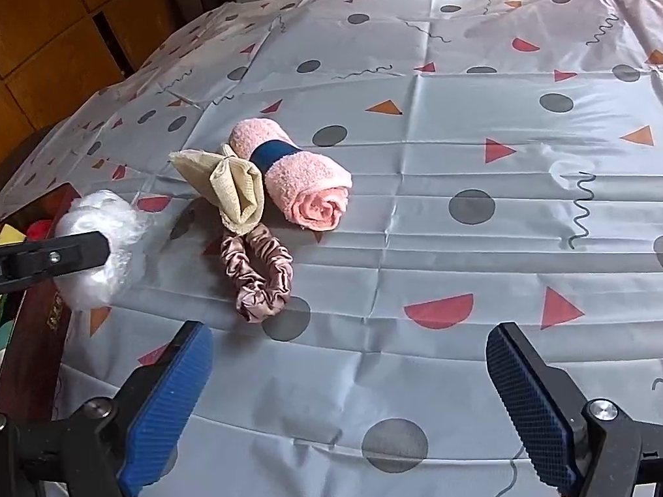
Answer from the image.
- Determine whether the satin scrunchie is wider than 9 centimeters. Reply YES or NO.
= NO
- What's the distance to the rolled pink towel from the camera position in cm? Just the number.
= 25.4
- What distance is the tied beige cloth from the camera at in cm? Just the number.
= 25.8
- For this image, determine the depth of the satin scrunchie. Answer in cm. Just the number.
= 24.3
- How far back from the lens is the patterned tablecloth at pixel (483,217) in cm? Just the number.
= 24.4
